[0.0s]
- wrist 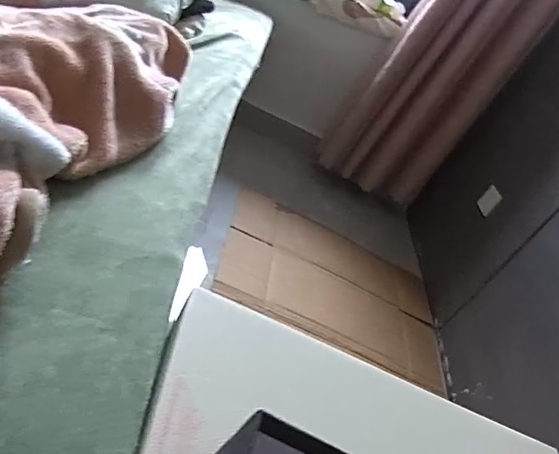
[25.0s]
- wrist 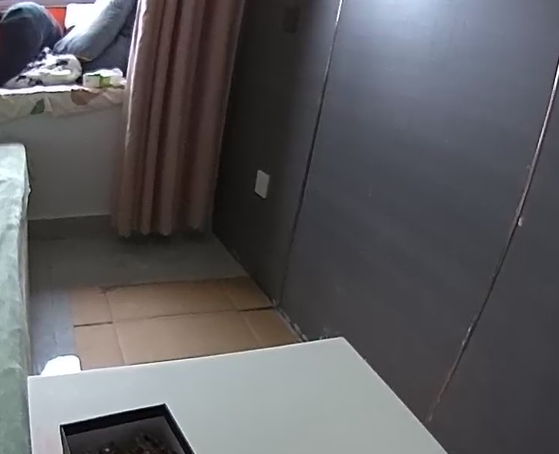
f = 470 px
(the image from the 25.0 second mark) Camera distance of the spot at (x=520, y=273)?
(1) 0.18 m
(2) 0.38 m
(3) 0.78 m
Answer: (3)
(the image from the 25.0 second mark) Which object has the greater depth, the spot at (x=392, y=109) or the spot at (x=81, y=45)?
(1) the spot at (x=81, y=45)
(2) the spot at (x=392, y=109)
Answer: (1)
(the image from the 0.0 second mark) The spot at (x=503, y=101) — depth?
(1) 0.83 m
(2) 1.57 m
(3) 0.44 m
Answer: (2)
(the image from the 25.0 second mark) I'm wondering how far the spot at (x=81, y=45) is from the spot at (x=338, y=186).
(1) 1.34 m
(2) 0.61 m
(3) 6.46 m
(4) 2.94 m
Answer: (1)
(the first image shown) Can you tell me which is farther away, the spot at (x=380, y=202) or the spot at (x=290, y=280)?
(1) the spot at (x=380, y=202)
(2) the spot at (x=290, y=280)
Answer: (1)
